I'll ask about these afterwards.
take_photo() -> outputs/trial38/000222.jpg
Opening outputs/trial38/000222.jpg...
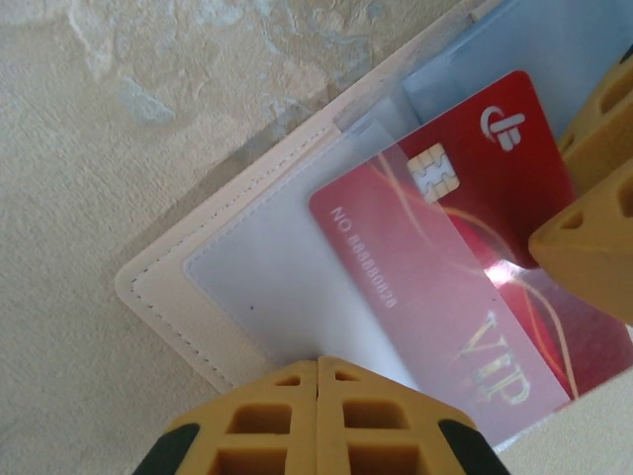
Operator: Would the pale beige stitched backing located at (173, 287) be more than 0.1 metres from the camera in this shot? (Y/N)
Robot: N
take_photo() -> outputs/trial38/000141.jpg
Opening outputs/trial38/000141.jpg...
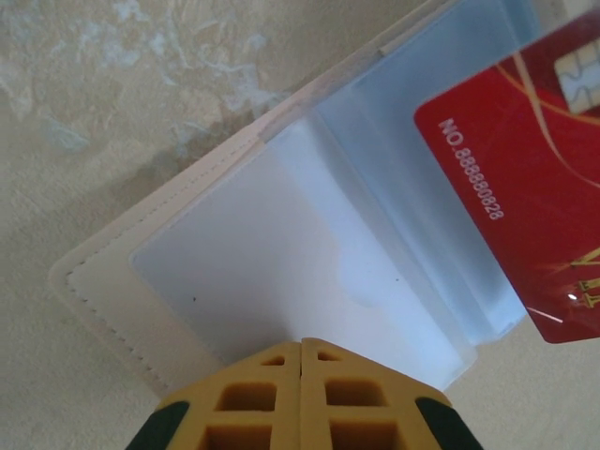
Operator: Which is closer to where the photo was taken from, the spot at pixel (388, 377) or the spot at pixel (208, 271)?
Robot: the spot at pixel (388, 377)
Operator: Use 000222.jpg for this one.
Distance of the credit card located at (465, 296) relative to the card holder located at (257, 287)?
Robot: approx. 0.049 metres
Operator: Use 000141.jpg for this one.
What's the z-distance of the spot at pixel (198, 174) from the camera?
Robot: approx. 0.098 metres
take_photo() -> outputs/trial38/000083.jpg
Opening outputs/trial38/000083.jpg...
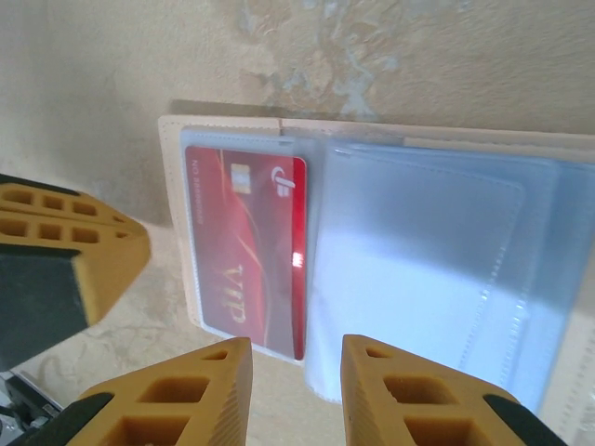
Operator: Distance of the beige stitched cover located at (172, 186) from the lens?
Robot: approx. 0.172 metres
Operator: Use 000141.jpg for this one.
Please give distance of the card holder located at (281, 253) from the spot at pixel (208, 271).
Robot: approx. 0.021 metres
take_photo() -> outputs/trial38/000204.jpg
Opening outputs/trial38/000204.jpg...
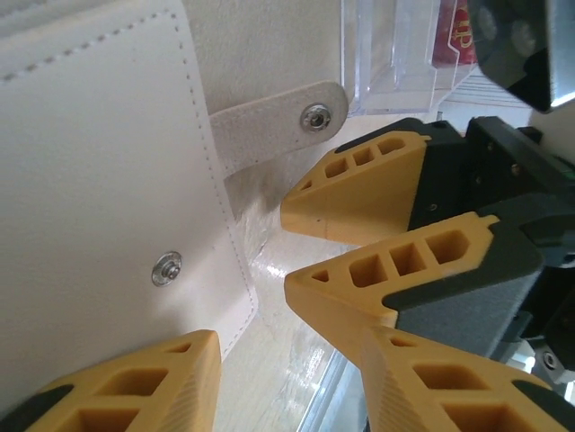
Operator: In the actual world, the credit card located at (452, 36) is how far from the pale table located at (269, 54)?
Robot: approx. 0.158 metres
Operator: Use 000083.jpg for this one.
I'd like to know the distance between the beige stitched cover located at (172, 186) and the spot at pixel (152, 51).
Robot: approx. 0.058 metres
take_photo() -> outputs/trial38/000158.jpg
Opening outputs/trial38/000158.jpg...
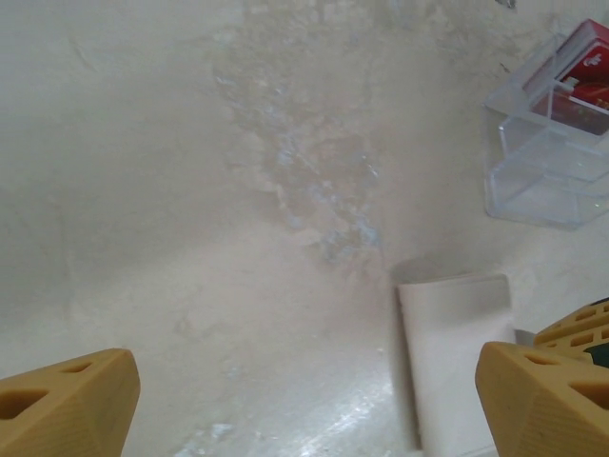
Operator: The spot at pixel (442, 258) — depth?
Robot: approx. 0.262 metres
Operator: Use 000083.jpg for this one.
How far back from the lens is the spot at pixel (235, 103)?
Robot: approx. 0.139 metres
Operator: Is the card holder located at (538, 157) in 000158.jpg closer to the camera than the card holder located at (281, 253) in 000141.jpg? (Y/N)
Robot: N
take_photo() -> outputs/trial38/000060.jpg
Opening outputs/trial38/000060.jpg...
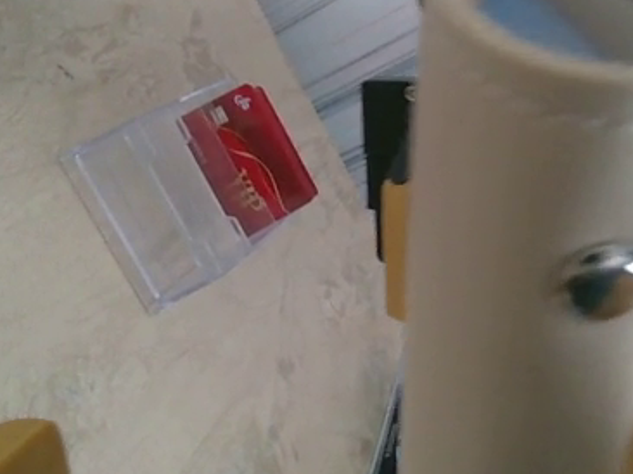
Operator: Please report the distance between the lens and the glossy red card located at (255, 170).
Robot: approx. 0.446 metres
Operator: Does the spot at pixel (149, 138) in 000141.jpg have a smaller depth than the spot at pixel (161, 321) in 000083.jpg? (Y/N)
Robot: Y
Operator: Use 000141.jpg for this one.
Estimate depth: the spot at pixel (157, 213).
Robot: approx. 0.097 metres
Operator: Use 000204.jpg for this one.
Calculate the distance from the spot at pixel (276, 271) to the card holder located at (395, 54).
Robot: approx. 0.181 metres
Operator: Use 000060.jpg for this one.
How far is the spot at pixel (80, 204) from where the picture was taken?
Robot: approx. 0.378 metres
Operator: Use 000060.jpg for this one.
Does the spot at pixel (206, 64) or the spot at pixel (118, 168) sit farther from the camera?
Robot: the spot at pixel (206, 64)
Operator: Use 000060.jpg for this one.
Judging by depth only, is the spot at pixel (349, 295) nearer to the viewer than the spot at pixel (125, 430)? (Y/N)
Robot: N
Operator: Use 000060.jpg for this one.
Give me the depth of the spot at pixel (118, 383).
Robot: approx. 0.357 metres
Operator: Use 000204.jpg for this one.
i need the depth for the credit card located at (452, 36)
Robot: approx. 0.223 metres
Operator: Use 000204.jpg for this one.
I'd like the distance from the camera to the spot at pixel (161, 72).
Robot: approx. 0.070 metres
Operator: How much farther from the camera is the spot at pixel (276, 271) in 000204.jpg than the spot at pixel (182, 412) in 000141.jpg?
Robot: 0.116 metres
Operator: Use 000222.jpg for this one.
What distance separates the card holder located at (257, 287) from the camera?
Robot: approx. 0.091 metres
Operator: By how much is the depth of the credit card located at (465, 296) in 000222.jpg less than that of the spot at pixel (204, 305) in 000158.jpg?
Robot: 0.104 metres
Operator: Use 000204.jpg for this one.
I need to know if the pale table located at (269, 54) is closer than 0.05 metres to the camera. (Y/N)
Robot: N
